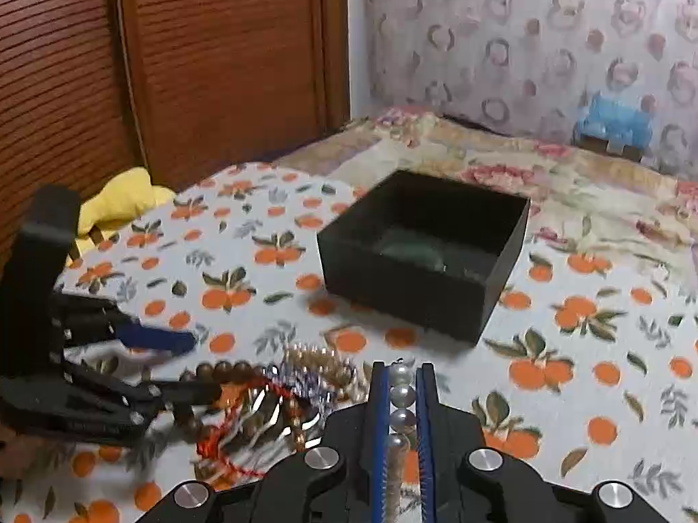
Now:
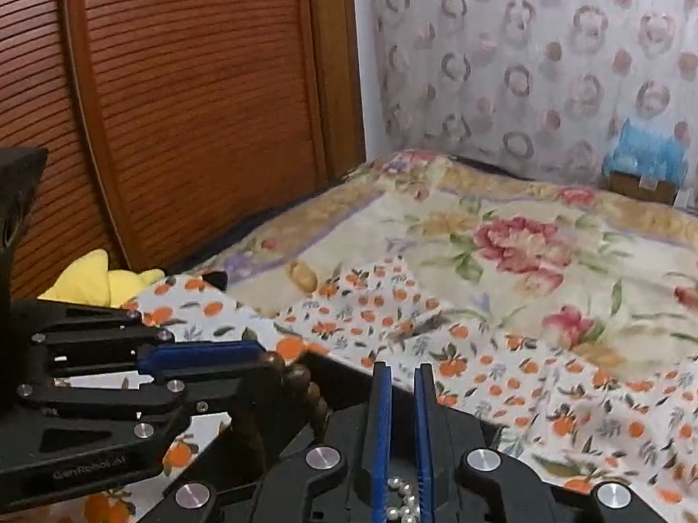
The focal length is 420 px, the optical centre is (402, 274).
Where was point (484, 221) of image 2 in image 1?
[470, 165]
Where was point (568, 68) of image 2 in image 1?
[545, 42]
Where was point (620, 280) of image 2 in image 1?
[589, 214]
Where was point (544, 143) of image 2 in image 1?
[520, 109]
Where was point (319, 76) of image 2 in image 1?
[324, 36]
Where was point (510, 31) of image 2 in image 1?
[494, 7]
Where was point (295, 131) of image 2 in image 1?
[301, 83]
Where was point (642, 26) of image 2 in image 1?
[616, 9]
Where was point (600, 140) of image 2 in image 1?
[572, 108]
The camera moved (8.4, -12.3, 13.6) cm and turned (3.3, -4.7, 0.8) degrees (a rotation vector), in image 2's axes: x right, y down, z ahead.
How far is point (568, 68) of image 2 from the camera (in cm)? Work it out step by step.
Match in image 1: (545, 42)
Lens distortion: too large to triangulate
Estimated depth: about 160.1 cm
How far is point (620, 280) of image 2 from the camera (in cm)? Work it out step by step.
Match in image 1: (589, 214)
Lens distortion: too large to triangulate
Estimated depth: about 84.7 cm
